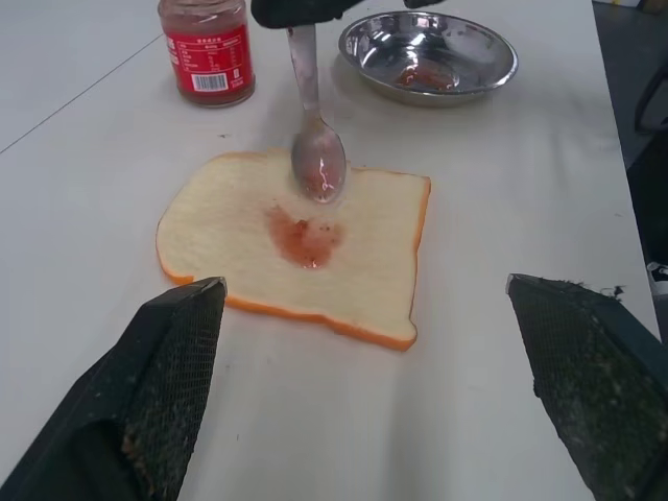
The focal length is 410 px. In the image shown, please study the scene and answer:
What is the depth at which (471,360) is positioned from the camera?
0.620 feet

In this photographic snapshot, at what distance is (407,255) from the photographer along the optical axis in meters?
0.216

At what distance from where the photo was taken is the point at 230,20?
27.1cm

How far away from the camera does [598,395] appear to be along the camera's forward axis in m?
0.069

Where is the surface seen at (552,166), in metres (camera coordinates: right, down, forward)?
(0.152, -0.061, 0.285)

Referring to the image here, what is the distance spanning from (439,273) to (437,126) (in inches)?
5.49

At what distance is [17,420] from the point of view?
0.541 ft

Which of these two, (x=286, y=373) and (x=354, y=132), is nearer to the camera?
(x=286, y=373)

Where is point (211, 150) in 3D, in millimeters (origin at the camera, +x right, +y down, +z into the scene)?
(-84, -70, 281)

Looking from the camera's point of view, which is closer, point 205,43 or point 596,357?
point 596,357

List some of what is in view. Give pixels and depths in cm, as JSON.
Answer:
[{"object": "round steel dish", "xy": [428, 57], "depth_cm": 36.5}, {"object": "spoon", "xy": [317, 157], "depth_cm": 22.8}]

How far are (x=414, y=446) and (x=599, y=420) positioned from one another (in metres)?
0.109

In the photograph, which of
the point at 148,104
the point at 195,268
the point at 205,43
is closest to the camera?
the point at 195,268

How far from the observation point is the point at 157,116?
0.305 metres

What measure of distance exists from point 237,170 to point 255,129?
0.194ft

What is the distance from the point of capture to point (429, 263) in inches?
8.87

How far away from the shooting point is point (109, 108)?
0.311m
